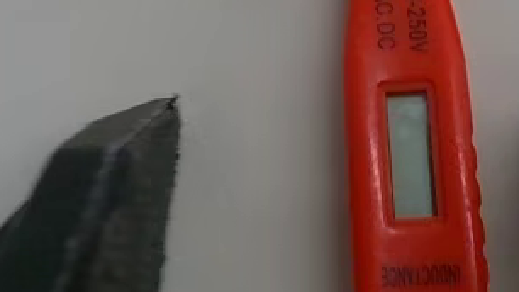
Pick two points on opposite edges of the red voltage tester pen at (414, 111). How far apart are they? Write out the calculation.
Actual size: about 1.7 cm
Edges: (347, 114), (469, 109)
Apparent size = sqrt((469 - 347)^2 + (114 - 109)^2) = 122 px
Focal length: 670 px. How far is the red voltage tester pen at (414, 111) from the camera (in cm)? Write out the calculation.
Distance from the camera = focal length * actual size / apparent size = 670 * 1.7 / 122 = 9.3 cm
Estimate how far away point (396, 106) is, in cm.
9.5
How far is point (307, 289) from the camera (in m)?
0.094
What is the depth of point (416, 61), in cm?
9.7
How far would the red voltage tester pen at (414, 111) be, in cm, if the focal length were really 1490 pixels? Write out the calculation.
Distance from the camera = focal length * actual size / apparent size = 1490 * 1.7 / 122 = 20.8 cm
